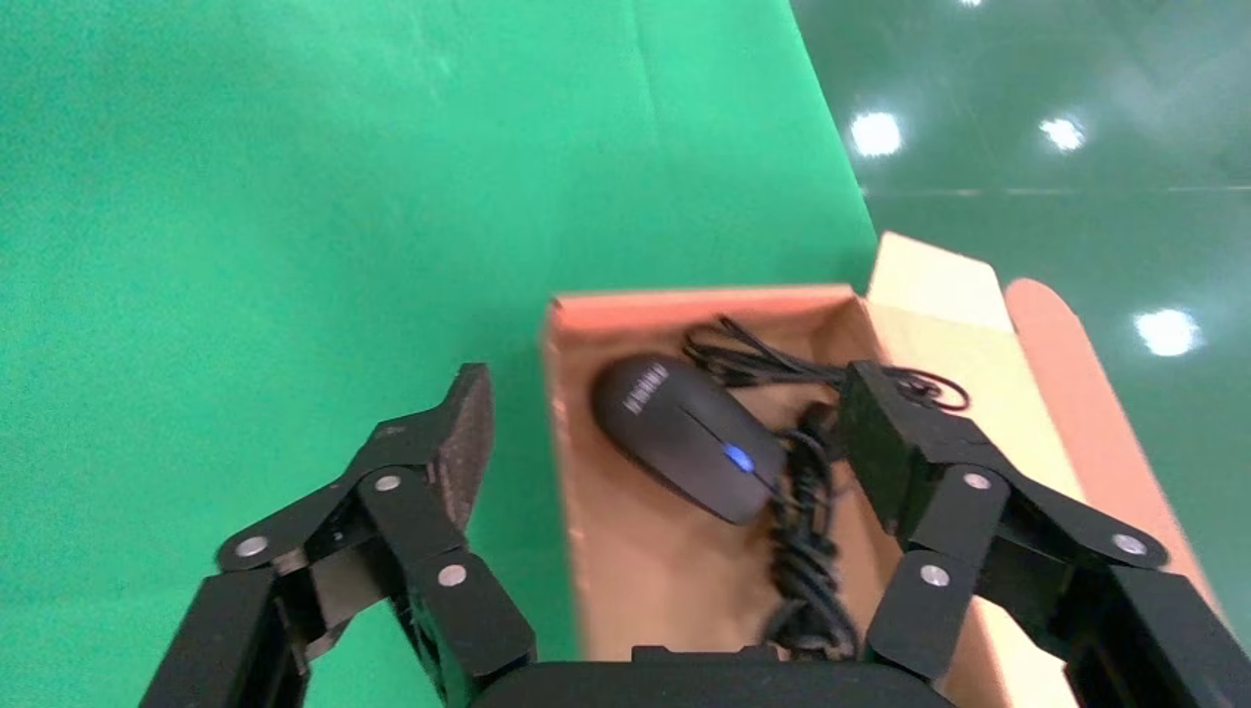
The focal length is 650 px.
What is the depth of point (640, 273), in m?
0.395
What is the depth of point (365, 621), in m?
0.281
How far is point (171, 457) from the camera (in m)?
0.285
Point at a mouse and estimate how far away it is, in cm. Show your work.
Location: (686, 432)
Opposite edges: (605, 369), (773, 495)
Apparent span = √((773 − 605)² + (495 − 369)²) = 210 px
Physical span ≈ 10.7 cm
Depth = focal length × physical span / apparent span = 650 × 10.7 / 210 = 33.1 cm
